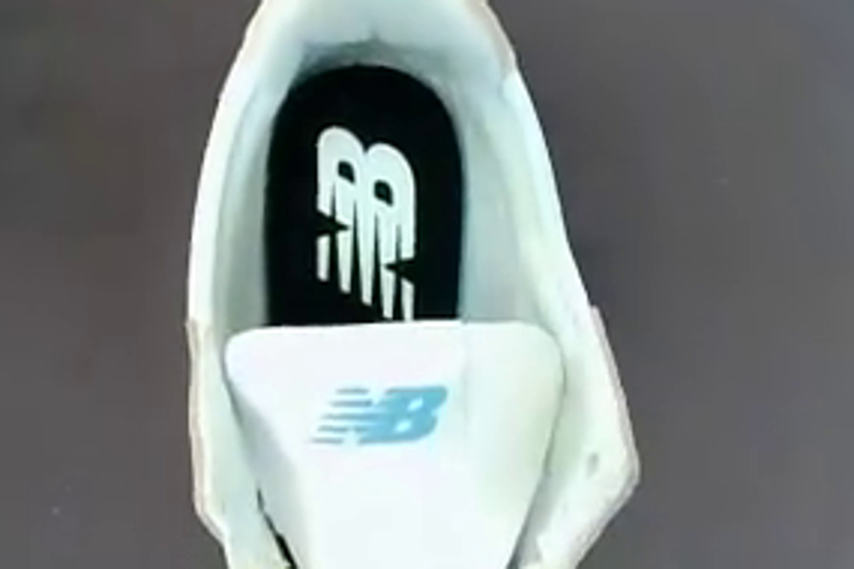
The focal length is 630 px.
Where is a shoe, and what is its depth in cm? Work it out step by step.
Location: (409, 405)
Endpoints: (193, 450), (597, 324)
Size in the image = √((597 − 193)² + (450 − 324)²) = 423 px
Real size ≈ 9.0 cm
Distance = focal length × real size / size in the image = 630 × 9.0 / 423 = 13.4 cm
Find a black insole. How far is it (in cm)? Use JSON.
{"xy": [364, 166], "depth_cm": 17.5}
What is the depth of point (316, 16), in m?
0.109
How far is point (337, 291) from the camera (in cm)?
17.9
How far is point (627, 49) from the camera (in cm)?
21.6
